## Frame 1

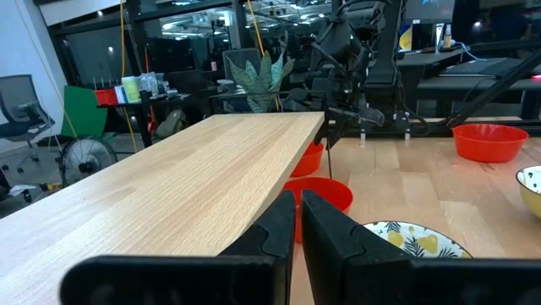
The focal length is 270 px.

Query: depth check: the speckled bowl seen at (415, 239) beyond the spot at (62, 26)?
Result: No.
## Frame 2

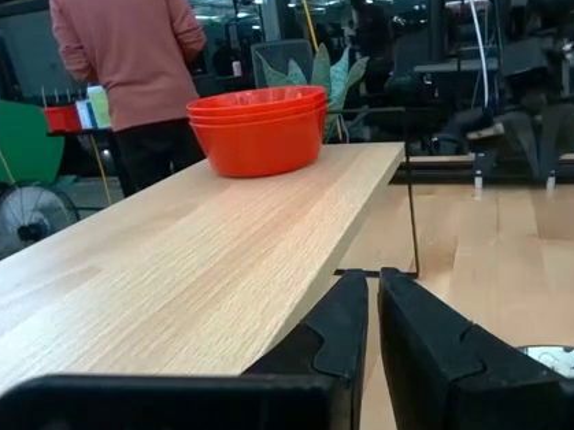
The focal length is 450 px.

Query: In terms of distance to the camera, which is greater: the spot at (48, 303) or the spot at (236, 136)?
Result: The spot at (236, 136).
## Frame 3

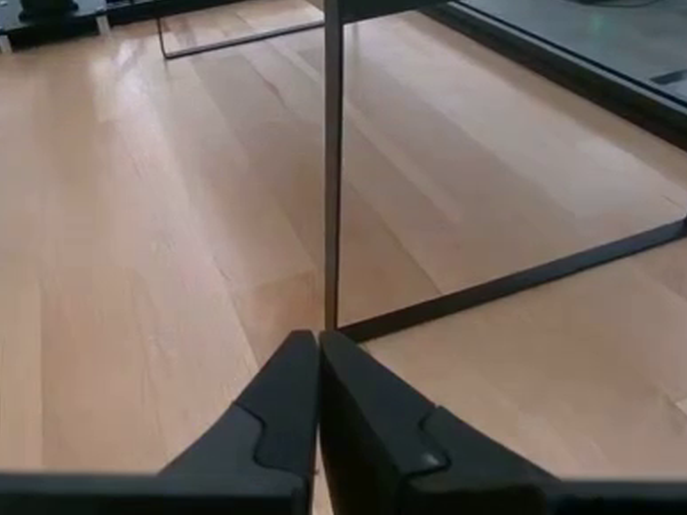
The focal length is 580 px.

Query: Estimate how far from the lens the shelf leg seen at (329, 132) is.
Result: Approximately 0.6 feet.
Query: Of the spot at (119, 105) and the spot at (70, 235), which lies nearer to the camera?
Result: The spot at (70, 235).
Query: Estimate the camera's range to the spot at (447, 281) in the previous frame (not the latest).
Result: Approximately 1.5 feet.
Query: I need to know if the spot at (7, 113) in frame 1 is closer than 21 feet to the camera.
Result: Yes.
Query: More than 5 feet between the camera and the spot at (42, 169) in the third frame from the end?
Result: Yes.
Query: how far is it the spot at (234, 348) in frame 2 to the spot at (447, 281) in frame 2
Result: Approximately 1.1 feet.
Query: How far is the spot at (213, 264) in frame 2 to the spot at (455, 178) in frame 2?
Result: Approximately 1.9 feet.
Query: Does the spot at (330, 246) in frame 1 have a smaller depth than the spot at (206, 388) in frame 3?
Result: Yes.
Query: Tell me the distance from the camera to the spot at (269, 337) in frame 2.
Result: Approximately 0.6 feet.
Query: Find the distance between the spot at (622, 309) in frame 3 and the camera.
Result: Approximately 0.9 feet.
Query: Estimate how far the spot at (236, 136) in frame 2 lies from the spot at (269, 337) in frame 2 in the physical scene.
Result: Approximately 0.7 feet.
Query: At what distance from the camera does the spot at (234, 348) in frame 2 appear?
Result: Approximately 0.6 feet.
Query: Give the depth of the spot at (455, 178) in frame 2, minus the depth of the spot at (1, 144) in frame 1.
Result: -9.6 feet.
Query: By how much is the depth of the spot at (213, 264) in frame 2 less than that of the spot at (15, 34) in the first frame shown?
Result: 11.5 feet.
